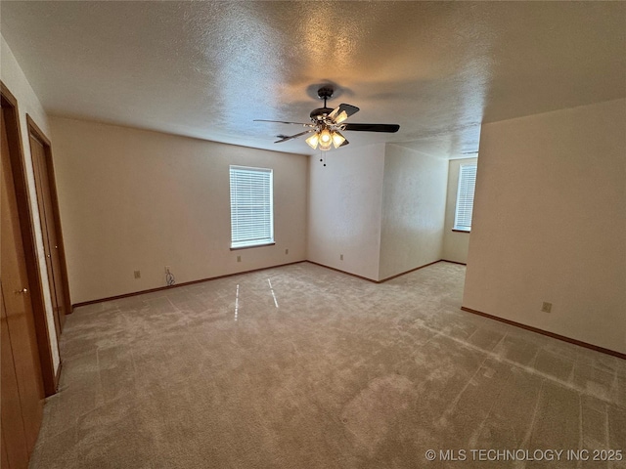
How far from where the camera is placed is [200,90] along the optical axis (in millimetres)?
2227

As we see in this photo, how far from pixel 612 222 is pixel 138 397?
171 inches

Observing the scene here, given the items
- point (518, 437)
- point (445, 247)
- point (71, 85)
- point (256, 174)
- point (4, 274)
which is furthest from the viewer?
point (445, 247)

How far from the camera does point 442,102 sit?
240 centimetres

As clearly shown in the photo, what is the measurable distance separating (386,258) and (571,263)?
2.33 m

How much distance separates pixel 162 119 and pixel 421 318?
396 cm

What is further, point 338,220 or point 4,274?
point 338,220

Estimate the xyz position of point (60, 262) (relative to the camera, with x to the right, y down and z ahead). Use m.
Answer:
(-3.00, 0.33, 3.06)

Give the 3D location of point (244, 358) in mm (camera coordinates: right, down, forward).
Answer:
(-631, 1132, 2359)

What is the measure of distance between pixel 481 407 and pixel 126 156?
473 centimetres

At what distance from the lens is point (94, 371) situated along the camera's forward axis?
214 centimetres

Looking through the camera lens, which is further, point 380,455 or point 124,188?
point 124,188

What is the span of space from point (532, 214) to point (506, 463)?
97.6 inches

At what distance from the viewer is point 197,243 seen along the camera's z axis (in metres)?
4.30

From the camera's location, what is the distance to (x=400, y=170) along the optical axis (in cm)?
450

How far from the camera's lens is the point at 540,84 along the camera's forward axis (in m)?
2.02

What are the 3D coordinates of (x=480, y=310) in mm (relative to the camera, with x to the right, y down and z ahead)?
(2158, 975, 3318)

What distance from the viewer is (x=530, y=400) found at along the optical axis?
1.91m

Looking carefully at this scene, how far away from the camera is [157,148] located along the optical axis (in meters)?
3.77

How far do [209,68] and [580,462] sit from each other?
340cm

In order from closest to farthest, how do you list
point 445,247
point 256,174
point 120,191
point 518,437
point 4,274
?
point 4,274
point 518,437
point 120,191
point 256,174
point 445,247

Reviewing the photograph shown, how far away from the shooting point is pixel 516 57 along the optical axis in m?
1.63

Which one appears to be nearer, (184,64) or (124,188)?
(184,64)
